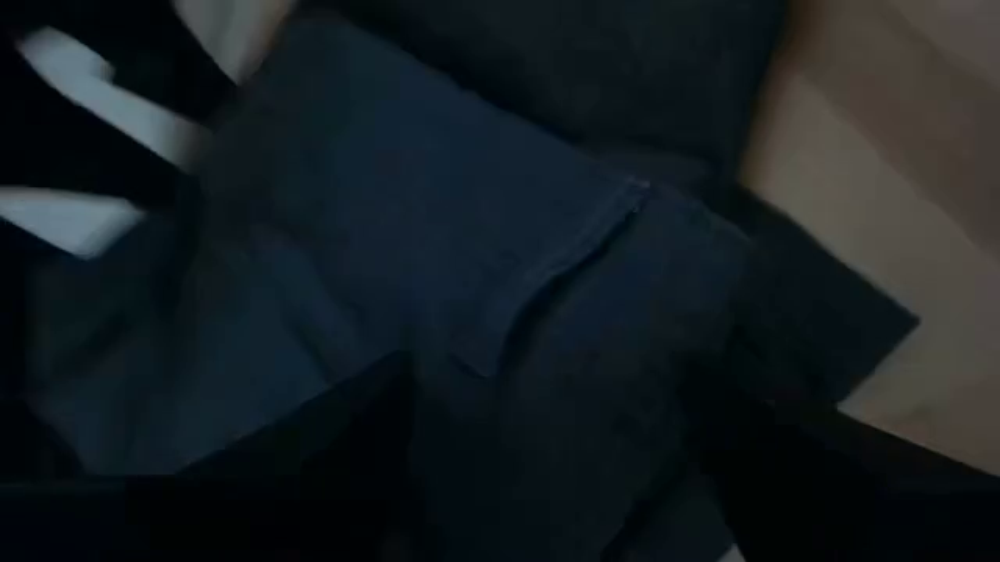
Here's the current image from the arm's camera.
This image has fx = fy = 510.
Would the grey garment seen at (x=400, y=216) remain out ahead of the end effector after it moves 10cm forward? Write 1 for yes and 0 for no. 0
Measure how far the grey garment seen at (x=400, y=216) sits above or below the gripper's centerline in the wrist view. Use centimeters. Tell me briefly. 2.0cm up in the wrist view.
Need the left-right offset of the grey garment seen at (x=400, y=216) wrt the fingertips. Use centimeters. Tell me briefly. That's 4.2cm left.
